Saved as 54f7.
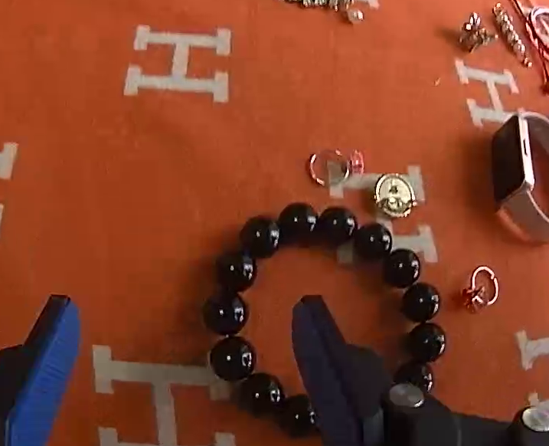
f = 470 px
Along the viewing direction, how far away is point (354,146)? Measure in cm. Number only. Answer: 20.4
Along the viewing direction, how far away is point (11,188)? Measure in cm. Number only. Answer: 16.2
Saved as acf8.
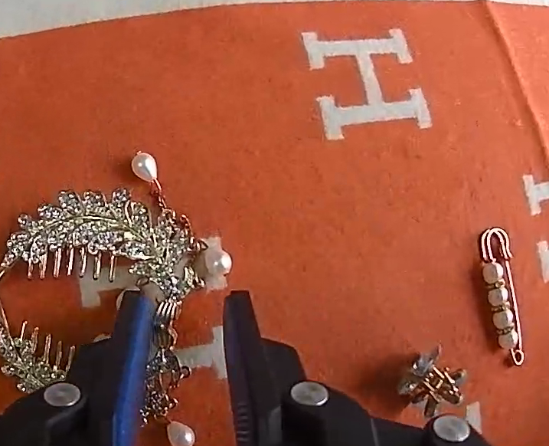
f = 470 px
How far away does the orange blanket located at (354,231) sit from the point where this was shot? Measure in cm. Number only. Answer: 15.7
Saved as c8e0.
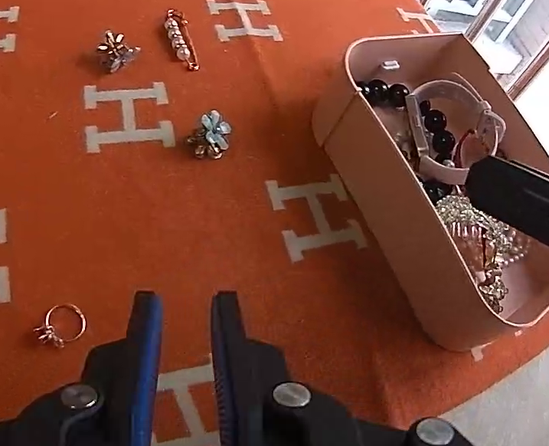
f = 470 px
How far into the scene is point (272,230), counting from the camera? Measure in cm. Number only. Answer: 23.0
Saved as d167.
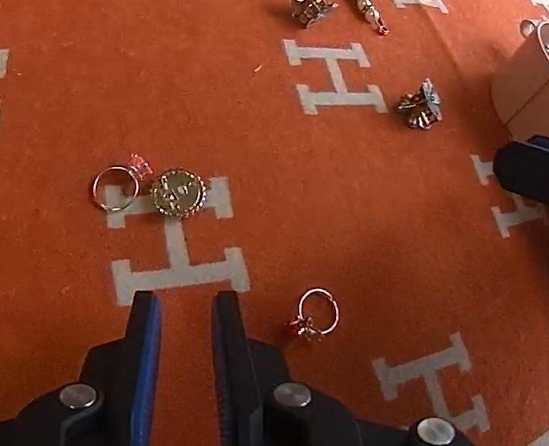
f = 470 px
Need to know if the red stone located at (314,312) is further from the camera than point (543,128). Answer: no
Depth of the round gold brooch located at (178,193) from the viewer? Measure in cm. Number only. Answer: 16.5
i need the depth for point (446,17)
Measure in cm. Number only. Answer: 27.4
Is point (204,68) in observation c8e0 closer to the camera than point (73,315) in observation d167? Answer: no
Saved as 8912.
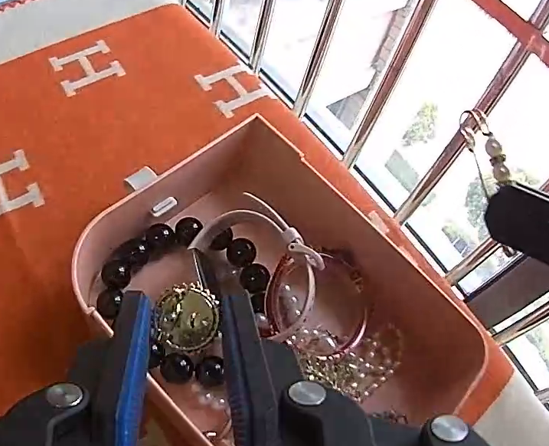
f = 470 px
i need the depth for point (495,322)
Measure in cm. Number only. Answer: 64.2
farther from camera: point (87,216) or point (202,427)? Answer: point (87,216)
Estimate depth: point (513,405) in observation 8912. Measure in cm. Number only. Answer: 25.1
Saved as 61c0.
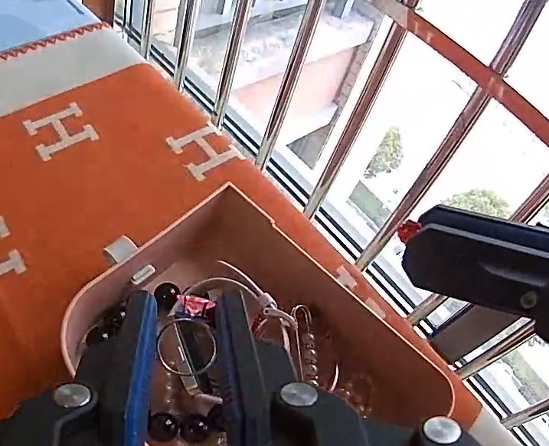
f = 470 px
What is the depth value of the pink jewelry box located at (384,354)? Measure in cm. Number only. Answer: 25.0
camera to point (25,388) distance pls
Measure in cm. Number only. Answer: 20.9
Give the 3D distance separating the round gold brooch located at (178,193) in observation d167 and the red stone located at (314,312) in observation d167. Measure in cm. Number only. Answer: 6.5
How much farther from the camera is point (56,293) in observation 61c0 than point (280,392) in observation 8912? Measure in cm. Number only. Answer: 16.2
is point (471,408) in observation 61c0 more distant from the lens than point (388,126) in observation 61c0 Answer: no
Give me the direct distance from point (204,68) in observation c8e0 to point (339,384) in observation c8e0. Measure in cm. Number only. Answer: 18.9
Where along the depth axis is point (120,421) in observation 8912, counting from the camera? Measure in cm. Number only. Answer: 7.3
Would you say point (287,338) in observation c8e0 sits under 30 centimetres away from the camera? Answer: yes
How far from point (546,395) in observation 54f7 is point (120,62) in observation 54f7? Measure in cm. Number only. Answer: 24.8
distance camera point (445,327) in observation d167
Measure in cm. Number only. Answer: 18.2
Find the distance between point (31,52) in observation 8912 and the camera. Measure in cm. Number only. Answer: 29.6
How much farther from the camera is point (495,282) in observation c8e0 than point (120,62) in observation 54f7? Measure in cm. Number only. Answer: 4.7
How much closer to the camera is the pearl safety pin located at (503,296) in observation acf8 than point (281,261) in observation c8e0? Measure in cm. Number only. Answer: 6.6
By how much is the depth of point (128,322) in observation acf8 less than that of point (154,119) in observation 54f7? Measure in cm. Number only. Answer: 8.4
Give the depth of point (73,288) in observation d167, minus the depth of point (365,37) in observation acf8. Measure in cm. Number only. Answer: -3.1
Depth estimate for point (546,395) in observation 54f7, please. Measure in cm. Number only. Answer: 17.9
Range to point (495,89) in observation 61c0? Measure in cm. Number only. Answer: 42.8
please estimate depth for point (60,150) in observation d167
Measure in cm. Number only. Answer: 16.1
